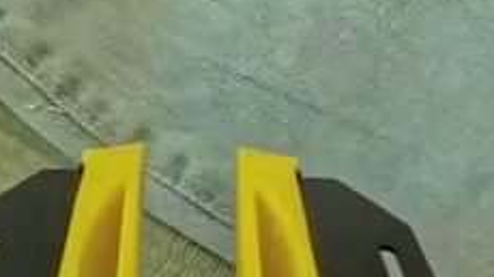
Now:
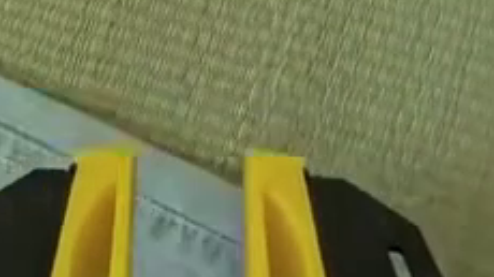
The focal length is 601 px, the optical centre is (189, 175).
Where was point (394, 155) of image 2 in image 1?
out of view
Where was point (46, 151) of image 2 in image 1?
out of view
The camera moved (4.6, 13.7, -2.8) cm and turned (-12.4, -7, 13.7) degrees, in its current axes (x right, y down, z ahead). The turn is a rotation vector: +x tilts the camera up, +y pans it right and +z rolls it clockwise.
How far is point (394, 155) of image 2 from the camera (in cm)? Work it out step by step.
Same point in image 1: out of view, so can't triangulate
Estimated depth ≈ 21.8 cm
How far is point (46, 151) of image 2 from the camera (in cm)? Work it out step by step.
Same point in image 1: out of view, so can't triangulate
Estimated depth ≈ 22.8 cm
